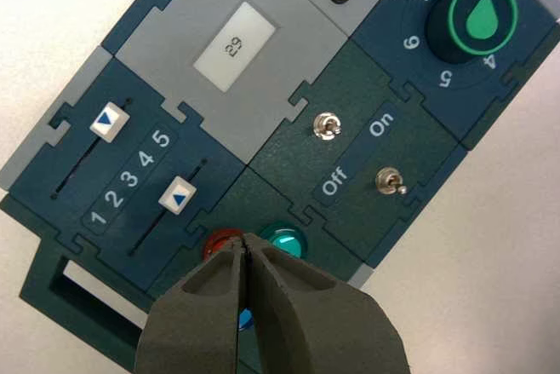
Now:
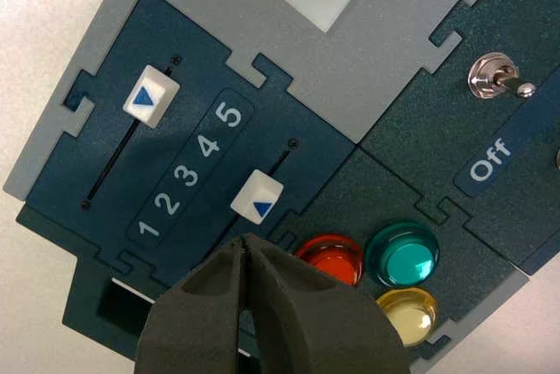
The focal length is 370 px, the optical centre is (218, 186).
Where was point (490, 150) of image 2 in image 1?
[333, 174]
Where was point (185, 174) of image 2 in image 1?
[129, 177]
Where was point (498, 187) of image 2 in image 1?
[342, 200]
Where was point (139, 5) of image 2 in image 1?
[107, 66]
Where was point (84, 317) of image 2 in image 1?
[38, 290]
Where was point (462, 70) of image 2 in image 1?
[310, 121]
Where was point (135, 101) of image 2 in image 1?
[99, 121]
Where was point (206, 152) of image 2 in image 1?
[144, 163]
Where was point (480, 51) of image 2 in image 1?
[319, 110]
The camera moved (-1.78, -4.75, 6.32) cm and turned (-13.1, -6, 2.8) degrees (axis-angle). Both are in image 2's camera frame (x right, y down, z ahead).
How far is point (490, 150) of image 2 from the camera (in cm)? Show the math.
Match in image 1: (333, 174)
Lens distortion: small
With the camera's turn undone = (333, 174) rotated by (13.1, 6, -2.8) degrees = (380, 78)
Shift in x = 380 - 490 = -110 px
Pixels from centre = 380 - 218 = 162 px
Depth = (focal length * move right - pixels from centre * move ahead) / shift = (370 * (-1.78) - 162 * 6.32) / (-110) = (-658.6 - 1023.84) / (-110) = -1682.44 / (-110) = 15.3 cm
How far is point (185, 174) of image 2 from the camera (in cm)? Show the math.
Match in image 1: (129, 177)
Lens distortion: small
With the camera's turn undone = (129, 177) rotated by (13.1, 6, -2.8) degrees = (165, 95)
Shift in y = 95 - 174 = -79 px
Pixels from centre = 95 - 186 = -91 px
Depth = (focal length * move down - pixels from centre * move ahead) / shift = (370 * (-4.75) - (-91) * 6.32) / (-79) = (-1757.5 - (-575.12)) / (-79) = -1182.38 / (-79) = 15.0 cm
